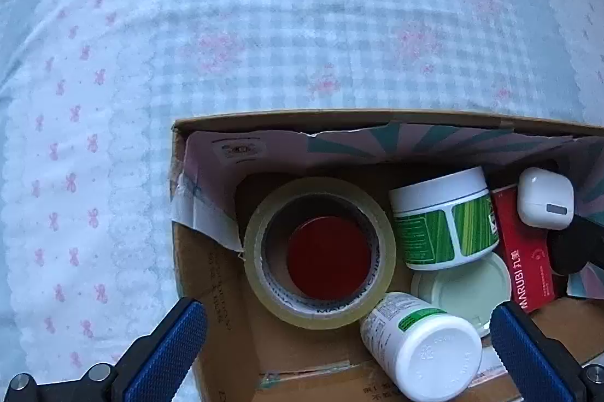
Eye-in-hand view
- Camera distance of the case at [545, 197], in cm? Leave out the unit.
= 21.3
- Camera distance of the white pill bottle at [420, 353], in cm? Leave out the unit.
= 14.8
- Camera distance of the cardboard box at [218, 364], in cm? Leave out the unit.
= 15.3
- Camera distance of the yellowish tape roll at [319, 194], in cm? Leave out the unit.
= 21.0
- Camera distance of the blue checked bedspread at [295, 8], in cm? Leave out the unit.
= 24.9
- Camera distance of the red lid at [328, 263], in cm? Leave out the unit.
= 20.4
